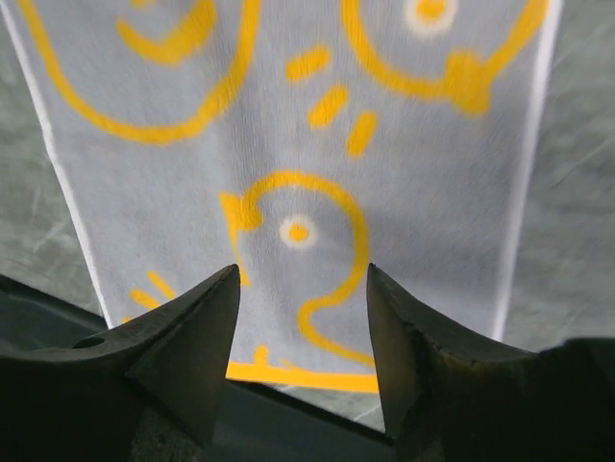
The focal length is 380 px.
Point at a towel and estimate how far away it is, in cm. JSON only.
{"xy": [298, 141], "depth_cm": 18.0}
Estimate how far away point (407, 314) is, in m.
0.10
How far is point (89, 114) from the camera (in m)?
0.19
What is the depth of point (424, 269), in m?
0.20
